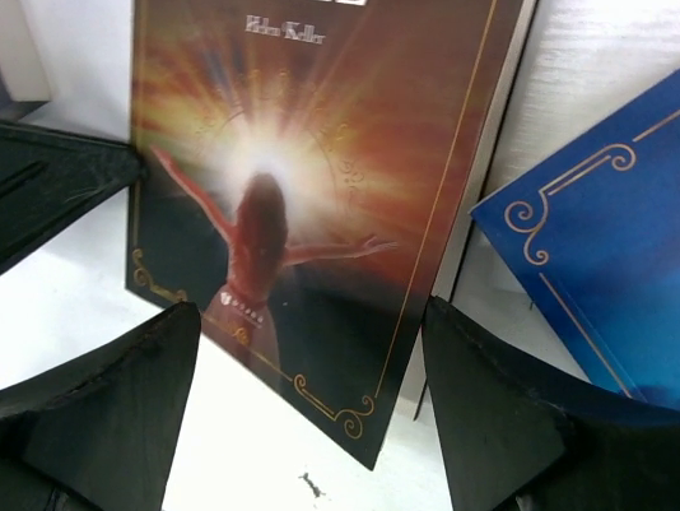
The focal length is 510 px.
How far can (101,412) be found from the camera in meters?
0.085

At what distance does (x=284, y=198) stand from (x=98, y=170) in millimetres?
78

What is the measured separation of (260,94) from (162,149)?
0.190 feet

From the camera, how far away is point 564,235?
0.122m

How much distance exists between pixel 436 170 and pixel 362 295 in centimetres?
4.5

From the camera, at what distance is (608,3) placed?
12.5 centimetres

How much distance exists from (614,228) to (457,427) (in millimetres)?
58

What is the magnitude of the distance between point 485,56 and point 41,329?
304 millimetres

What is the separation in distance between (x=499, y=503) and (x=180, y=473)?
0.240m

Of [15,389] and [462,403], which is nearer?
[15,389]

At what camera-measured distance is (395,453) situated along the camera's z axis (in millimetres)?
198

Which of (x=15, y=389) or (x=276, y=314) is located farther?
(x=276, y=314)

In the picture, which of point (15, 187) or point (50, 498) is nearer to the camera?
point (50, 498)

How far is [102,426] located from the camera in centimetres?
8.5

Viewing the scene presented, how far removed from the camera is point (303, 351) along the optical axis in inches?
6.87

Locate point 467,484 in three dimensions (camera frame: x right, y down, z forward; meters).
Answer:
(0.026, 0.046, 0.102)

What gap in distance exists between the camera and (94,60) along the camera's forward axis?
0.720 ft

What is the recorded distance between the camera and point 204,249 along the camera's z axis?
0.199 m

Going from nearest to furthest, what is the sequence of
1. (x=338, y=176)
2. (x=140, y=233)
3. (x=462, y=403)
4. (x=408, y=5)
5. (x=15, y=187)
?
(x=462, y=403) < (x=408, y=5) < (x=338, y=176) < (x=15, y=187) < (x=140, y=233)

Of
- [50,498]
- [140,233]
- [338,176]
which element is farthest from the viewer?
[140,233]

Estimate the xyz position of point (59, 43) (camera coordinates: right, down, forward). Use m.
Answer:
(-0.132, -0.099, 0.228)

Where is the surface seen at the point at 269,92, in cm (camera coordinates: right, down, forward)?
(-2.3, -5.3, 16.2)

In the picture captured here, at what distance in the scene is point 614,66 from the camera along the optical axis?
5.04 inches
